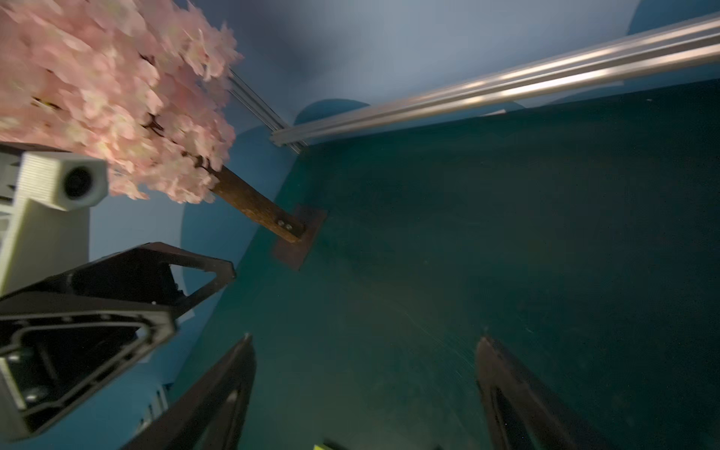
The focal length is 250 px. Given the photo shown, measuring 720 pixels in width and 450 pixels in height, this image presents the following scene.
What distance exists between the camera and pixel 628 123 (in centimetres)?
30.9

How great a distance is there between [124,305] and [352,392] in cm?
30.1

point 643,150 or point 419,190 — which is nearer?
point 643,150

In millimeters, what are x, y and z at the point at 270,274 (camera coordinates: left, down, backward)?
(214, 132, -610)

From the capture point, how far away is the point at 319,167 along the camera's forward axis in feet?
2.357

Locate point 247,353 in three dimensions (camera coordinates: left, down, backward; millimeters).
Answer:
(41, 47, -92)

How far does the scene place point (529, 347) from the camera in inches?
10.40

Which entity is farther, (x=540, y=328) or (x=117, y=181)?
(x=117, y=181)

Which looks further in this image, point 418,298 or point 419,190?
point 419,190

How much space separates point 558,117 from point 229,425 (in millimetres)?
481

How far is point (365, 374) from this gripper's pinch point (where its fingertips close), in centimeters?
30.0

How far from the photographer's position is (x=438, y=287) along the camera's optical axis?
13.83 inches

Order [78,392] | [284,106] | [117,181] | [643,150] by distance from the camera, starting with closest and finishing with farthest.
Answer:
[78,392] → [643,150] → [117,181] → [284,106]

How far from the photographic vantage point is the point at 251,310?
58.5cm

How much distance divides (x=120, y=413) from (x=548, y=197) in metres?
1.008

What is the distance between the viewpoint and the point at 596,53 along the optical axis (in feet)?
0.930

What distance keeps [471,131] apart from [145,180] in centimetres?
51.3

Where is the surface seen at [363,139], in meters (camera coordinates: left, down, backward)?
(-0.013, -0.185, -0.654)

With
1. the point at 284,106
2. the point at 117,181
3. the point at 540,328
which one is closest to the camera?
the point at 540,328

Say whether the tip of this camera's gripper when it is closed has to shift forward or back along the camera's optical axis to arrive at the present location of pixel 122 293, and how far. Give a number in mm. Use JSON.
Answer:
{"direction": "forward", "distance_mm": 87}

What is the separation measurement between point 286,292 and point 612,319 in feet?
1.650

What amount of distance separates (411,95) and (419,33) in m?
0.106

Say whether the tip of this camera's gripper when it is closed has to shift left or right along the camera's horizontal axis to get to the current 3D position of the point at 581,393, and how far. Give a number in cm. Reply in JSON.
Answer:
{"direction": "right", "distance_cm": 20.0}

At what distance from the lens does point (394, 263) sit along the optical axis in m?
0.414

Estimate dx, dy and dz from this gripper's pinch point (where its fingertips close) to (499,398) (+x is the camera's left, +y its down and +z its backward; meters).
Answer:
(-0.046, 0.006, 0.012)

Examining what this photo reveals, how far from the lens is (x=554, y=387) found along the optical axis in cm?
23.9

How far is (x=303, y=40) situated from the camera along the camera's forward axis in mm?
495
